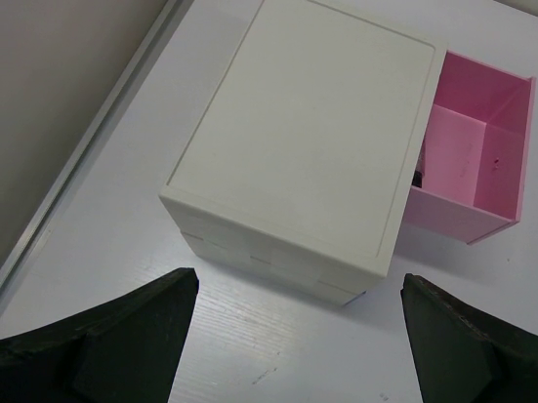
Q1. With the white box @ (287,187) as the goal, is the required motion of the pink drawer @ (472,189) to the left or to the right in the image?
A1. left

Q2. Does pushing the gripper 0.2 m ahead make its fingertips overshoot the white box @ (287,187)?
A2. yes

